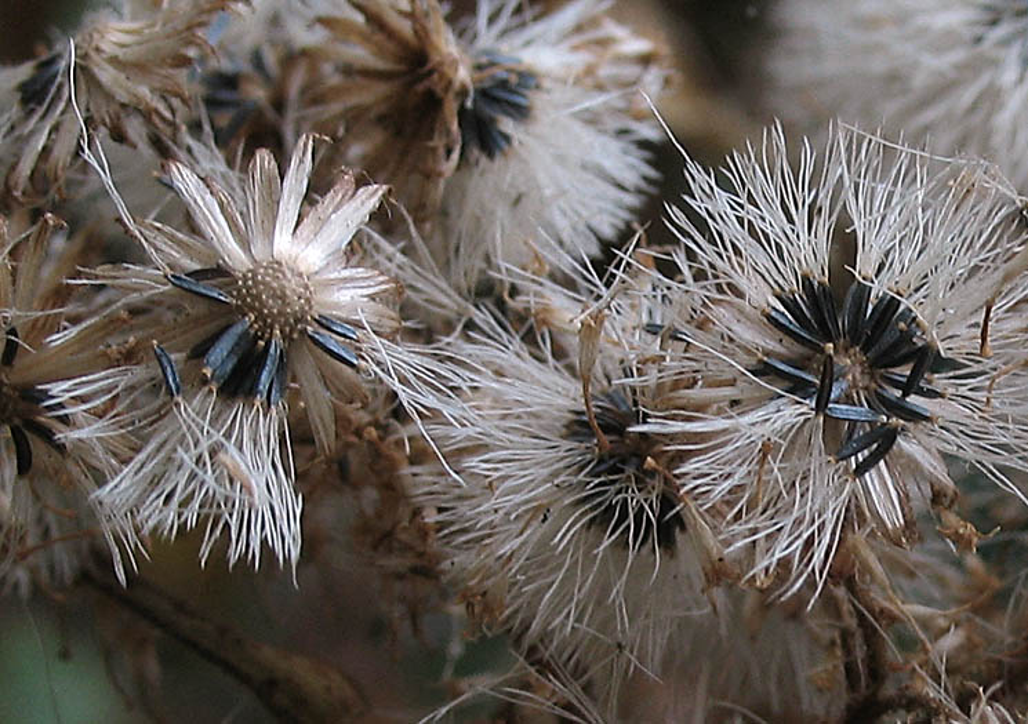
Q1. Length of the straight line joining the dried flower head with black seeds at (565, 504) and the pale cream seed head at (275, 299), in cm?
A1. 1.8 centimeters

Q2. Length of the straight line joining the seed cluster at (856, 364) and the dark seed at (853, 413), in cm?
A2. 0.3 centimeters

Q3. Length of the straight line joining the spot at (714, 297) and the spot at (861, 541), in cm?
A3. 1.3 centimeters

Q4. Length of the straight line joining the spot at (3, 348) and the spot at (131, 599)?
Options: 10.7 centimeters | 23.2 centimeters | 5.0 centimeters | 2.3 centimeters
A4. 2.3 centimeters

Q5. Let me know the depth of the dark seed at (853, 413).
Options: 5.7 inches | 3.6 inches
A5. 3.6 inches

